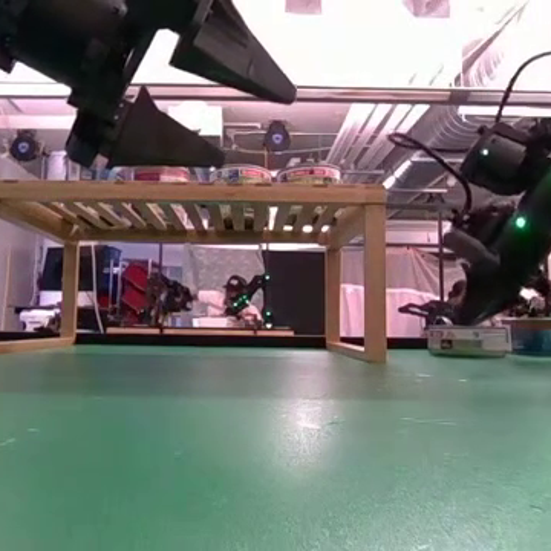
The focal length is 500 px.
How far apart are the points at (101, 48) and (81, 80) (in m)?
0.023
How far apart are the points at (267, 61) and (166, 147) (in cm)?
9.7
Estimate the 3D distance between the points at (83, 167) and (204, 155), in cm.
8.3
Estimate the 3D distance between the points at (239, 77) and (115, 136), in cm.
11.0
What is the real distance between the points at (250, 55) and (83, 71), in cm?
8.6
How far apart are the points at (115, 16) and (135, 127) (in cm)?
8.4
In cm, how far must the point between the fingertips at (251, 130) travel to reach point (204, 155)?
4.3
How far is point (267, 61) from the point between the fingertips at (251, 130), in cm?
5.5
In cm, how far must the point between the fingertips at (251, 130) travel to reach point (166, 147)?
6.0
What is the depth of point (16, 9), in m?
0.231
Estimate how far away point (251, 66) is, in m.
0.255
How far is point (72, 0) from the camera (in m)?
0.242
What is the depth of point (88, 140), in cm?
31.7
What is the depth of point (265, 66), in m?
0.263
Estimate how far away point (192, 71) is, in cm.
24.2
